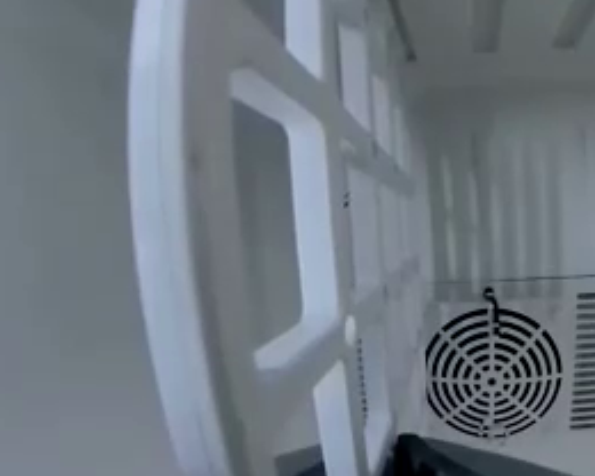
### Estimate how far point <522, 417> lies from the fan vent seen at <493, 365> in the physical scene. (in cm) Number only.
4.2

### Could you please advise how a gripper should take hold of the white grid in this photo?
Grip one of its solid bars or its outer rim firmly, and keep the grid clear of the nearby walls as it moves.

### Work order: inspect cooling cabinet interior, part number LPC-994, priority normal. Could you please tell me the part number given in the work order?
LPC-994

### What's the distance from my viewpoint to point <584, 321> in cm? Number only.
14.3

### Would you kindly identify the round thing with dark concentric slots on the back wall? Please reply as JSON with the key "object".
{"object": "fan vent"}

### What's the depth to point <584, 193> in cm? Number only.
14.3

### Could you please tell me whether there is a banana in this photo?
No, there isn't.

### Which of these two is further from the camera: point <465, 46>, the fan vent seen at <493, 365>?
fan vent seen at <493, 365>

